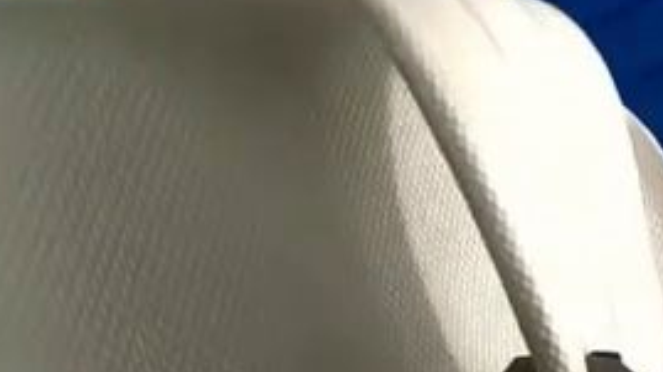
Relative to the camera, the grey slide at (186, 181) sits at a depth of 159 mm.
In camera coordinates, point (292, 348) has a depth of 157 mm.
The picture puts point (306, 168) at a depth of 160 mm.
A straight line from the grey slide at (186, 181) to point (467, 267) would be 55 mm long.
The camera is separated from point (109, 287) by 155 mm.
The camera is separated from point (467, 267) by 153 mm.
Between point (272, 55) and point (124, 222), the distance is 41 mm.
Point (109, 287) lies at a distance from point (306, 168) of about 42 mm.
